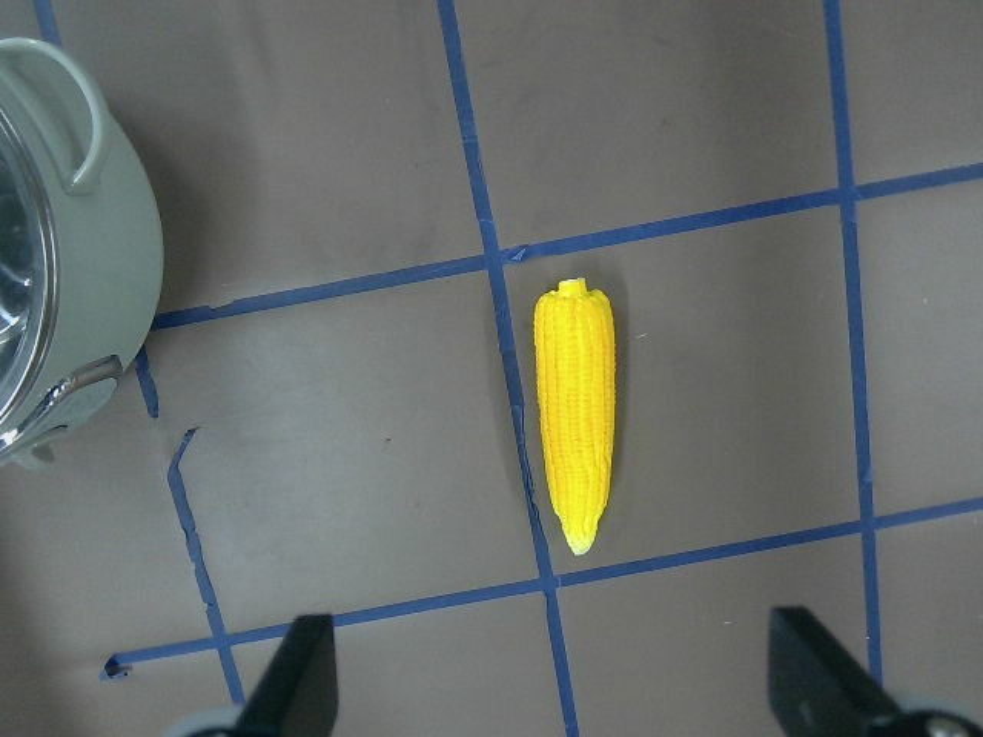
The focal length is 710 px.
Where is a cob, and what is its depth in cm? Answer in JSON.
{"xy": [575, 321], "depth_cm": 44.0}
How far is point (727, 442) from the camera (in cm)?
50.6
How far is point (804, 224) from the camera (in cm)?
47.5
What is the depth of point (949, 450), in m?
0.514
